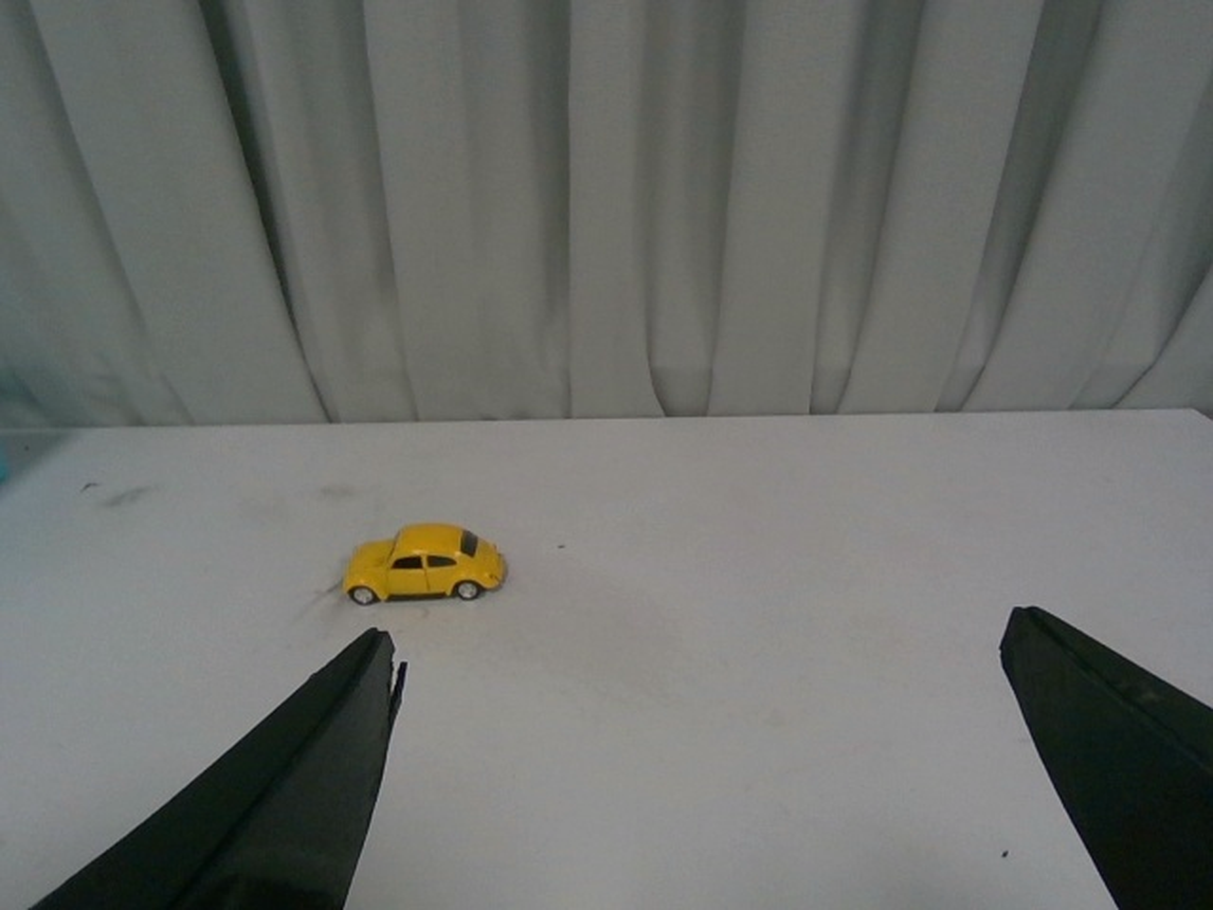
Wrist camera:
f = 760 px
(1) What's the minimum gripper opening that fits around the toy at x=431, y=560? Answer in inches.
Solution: 1.8 inches.
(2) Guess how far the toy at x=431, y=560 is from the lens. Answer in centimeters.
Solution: 46.4 centimeters.
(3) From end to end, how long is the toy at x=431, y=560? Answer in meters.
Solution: 0.099 meters.
